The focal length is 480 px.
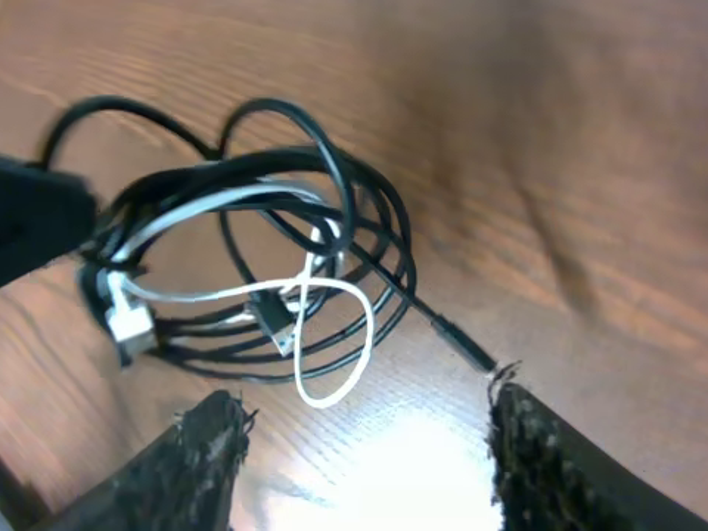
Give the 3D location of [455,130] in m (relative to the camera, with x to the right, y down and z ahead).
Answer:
(0.073, -0.098, 0.345)

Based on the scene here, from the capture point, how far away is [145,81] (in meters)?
0.514

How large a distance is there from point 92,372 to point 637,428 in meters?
0.469

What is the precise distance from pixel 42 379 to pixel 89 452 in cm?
10.9

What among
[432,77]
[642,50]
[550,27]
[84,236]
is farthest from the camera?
[432,77]

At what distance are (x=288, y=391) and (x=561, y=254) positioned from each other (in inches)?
8.70

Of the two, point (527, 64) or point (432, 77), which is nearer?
point (527, 64)

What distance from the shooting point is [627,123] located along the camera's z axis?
0.967ft

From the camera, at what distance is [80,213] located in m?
0.124

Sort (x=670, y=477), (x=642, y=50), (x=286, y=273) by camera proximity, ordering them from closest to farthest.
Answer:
1. (x=670, y=477)
2. (x=642, y=50)
3. (x=286, y=273)

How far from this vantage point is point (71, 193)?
12.3 cm

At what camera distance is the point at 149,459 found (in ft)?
0.234

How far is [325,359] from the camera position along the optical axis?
361 mm

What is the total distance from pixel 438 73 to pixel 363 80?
2.50 inches

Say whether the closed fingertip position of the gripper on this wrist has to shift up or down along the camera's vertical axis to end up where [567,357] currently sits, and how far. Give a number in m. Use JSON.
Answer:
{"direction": "down", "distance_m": 0.021}

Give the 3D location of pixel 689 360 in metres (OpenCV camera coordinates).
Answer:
(0.185, 0.052, 0.261)

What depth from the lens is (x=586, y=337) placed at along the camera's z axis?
0.937 feet

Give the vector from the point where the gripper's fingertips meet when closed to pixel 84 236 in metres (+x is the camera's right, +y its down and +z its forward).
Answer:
(-0.071, -0.042, 0.031)

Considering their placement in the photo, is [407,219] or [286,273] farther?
[286,273]

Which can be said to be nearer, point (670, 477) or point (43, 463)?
point (670, 477)

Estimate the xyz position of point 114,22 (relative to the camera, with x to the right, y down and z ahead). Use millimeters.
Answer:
(-283, -287, 560)

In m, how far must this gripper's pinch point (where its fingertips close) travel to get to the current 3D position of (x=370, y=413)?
0.254

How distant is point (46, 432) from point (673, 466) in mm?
548

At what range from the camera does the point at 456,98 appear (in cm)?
34.8

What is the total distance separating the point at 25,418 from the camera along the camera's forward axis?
1.676 ft

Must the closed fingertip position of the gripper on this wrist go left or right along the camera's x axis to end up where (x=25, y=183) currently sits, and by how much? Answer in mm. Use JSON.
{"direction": "left", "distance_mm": 79}

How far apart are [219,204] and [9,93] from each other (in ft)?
2.193
